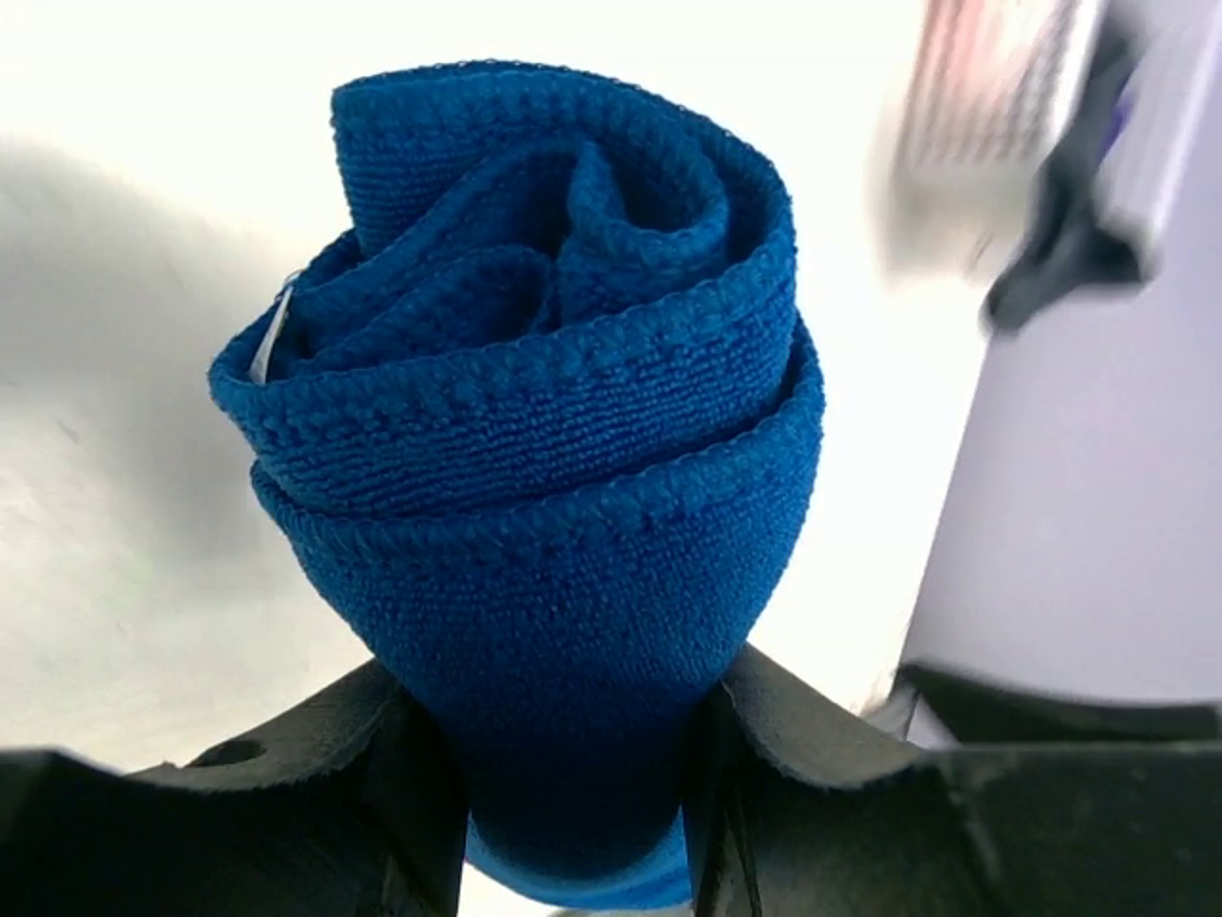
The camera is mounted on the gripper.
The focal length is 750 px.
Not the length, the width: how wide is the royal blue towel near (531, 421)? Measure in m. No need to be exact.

Around 0.06 m, I'd say.

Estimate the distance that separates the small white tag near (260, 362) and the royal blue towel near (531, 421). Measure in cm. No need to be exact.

Close to 3 cm.

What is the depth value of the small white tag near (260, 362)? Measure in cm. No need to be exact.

The camera is 7 cm from the small white tag near (260, 362).

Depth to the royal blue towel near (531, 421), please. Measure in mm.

It's roughly 64 mm from the lens.

